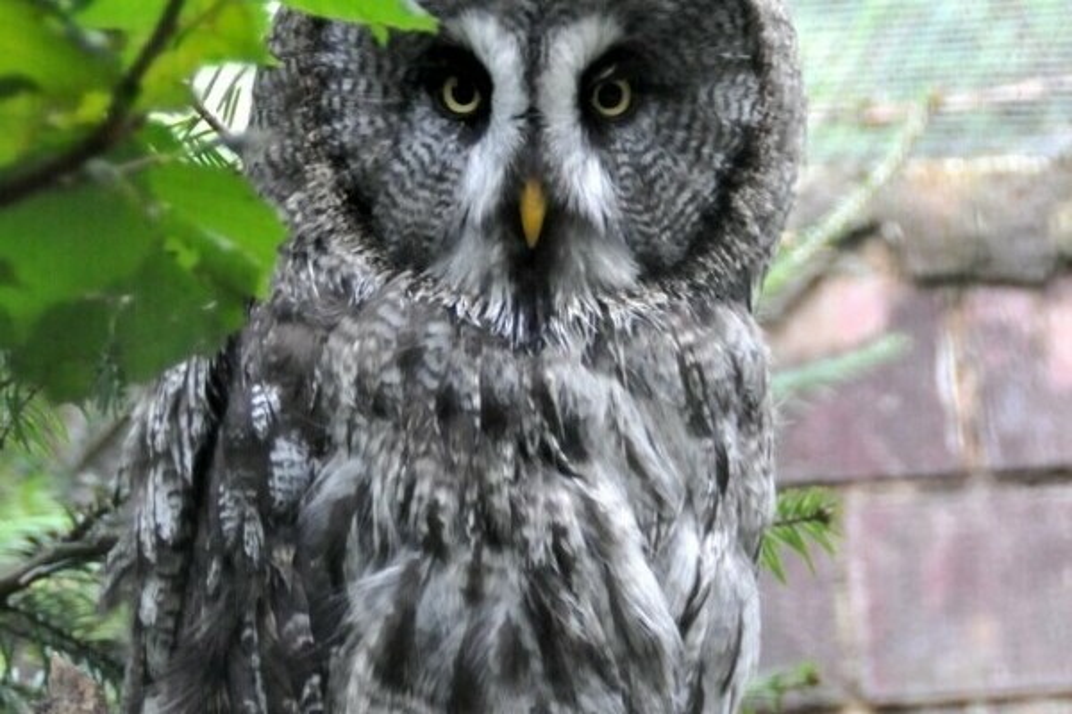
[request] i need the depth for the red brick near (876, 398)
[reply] 1.88 m
